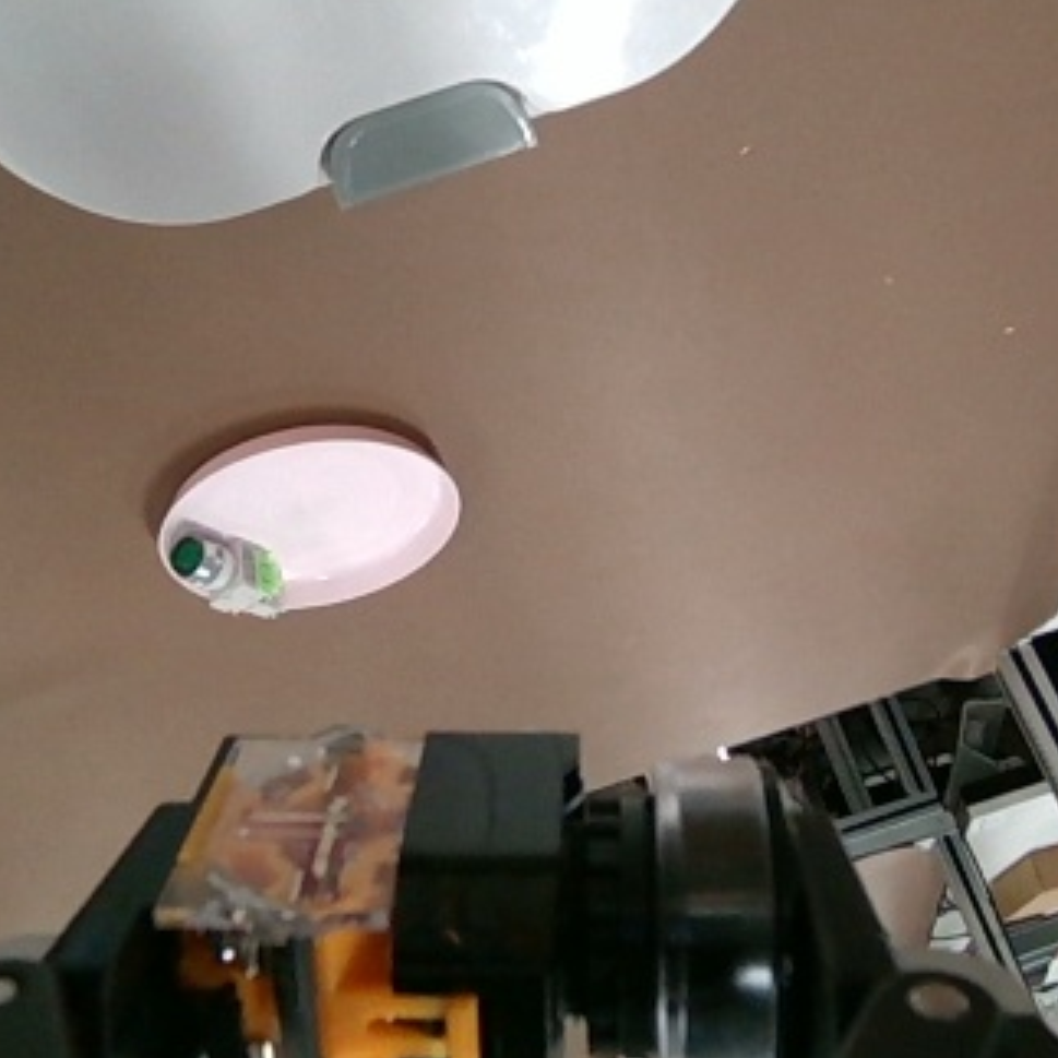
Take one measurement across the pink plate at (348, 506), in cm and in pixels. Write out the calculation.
Real span ≈ 17.6 cm
Edge pixels: (165, 517), (456, 517)
Apparent span = 456 − 165 = 291 px
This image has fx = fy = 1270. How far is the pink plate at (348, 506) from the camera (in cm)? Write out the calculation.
Depth = focal length × real span ÷ apparent span = 1270 × 17.6 ÷ 291 = 76.8 cm
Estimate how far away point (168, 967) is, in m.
0.133
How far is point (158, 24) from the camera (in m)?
0.329
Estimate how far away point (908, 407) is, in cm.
88.5
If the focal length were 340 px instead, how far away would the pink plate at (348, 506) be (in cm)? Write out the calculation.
Depth = focal length × real span ÷ apparent span = 340 × 17.6 ÷ 291 = 20.6 cm
